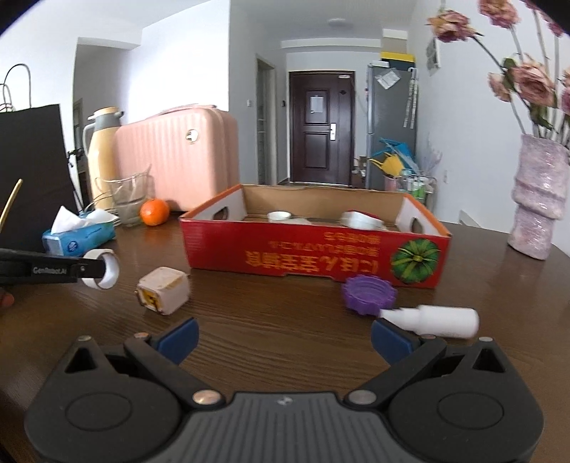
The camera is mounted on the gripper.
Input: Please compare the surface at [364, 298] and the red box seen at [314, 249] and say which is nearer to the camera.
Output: The surface at [364, 298]
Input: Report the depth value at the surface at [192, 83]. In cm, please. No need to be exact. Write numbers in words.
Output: Two hundred thirty-seven centimetres
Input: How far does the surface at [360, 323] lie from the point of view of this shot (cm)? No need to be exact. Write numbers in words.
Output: Twenty-four centimetres
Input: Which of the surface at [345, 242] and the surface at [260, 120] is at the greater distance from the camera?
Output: The surface at [260, 120]
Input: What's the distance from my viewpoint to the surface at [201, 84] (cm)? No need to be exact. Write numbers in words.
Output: Two hundred thirty-five centimetres
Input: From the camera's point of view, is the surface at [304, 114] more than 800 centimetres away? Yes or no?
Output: No
